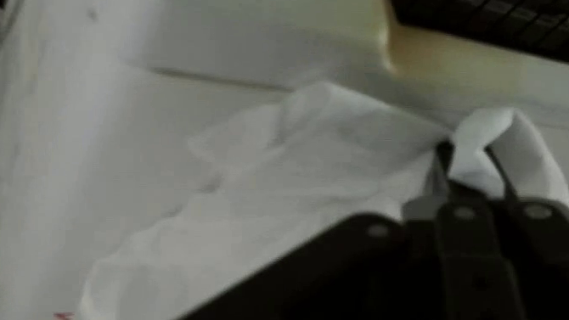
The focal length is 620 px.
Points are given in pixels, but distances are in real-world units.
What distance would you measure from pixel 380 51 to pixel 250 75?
0.028 m

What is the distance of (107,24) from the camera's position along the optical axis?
0.115m

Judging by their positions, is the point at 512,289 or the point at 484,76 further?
the point at 484,76

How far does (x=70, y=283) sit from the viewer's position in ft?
0.712

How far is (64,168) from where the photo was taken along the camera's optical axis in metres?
0.156

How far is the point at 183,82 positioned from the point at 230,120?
1.8cm

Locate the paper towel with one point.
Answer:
[291,174]

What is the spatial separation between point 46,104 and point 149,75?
0.055 metres

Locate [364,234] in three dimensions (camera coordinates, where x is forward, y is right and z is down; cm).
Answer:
(11.7, 1.5, 1.4)

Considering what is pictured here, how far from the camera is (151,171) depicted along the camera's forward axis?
0.156 meters

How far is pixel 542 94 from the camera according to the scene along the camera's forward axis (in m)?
0.157

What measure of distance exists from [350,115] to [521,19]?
0.925 ft

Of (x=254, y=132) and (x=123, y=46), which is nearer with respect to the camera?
(x=123, y=46)

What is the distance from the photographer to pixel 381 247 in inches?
4.51

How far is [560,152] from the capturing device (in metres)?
0.180

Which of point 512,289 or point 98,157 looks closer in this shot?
point 512,289

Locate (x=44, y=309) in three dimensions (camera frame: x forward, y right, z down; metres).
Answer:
(0.236, -0.084, 0.052)

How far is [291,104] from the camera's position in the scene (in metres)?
0.135
